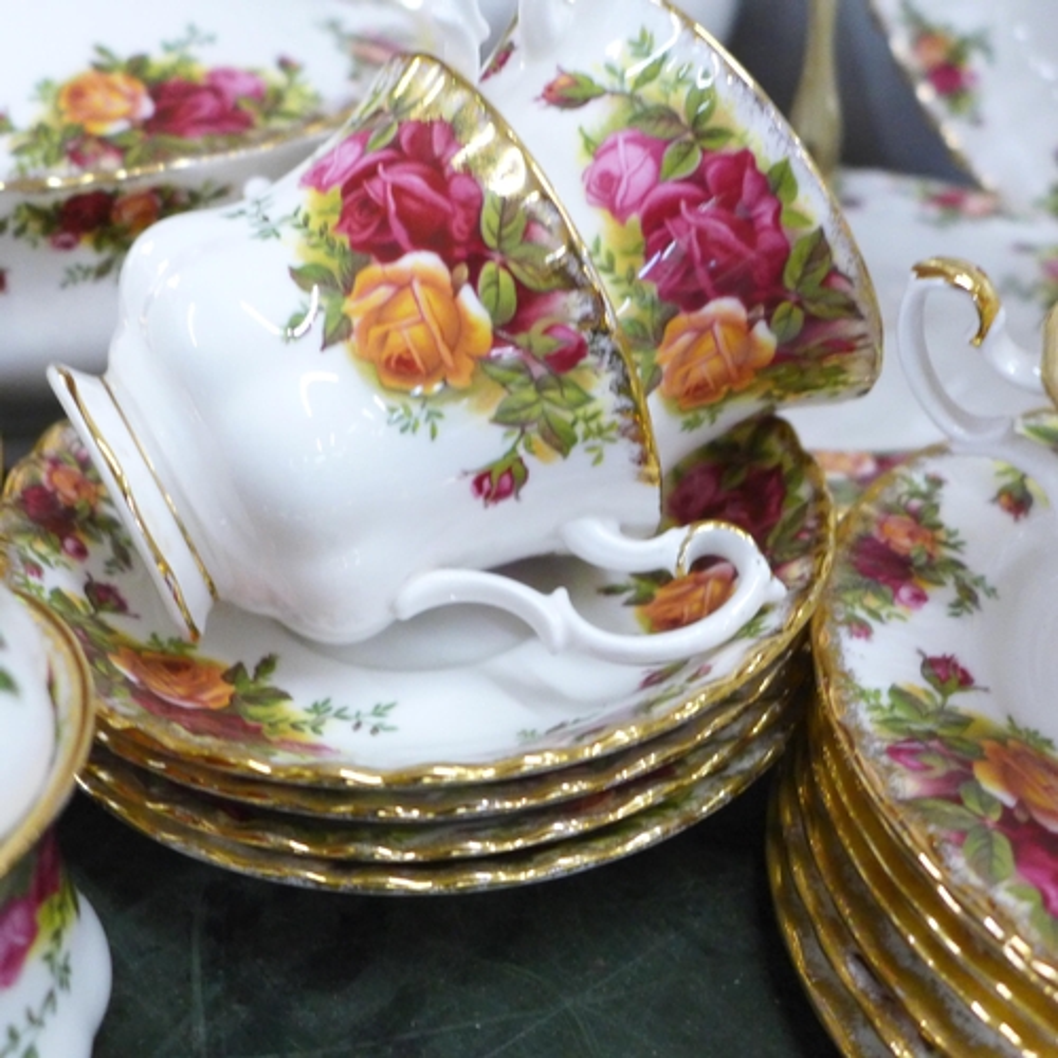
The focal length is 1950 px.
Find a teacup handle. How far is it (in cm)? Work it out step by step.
Location: (621, 557)
Edges: (396, 604), (781, 582)
Size in pixels = sqrt((781 - 396)**2 + (604 - 582)**2) = 386 px
True size ~ 5.9 cm
Distance = focal length * true size / size in pixels = 1950 * 5.9 / 386 = 29.8 cm
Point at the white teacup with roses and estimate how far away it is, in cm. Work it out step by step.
Location: (388, 392)
Edges: (128, 278), (775, 582)
Size in pixels = sqrt((775 - 128)**2 + (582 - 278)**2) = 715 px
True size ~ 10.5 cm
Distance = focal length * true size / size in pixels = 1950 * 10.5 / 715 = 28.6 cm
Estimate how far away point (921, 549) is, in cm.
33.1
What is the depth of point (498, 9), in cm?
39.3
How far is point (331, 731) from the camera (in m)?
0.30
